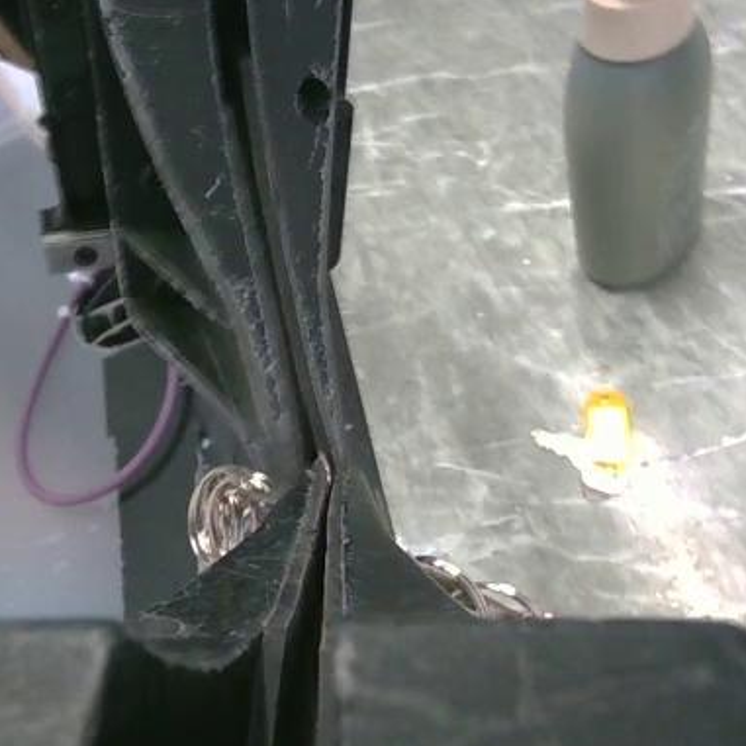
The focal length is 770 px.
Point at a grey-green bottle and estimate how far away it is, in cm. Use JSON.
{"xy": [641, 69], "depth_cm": 32.1}
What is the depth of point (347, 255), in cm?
51.2
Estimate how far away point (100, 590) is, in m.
0.433
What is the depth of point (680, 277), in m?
0.425
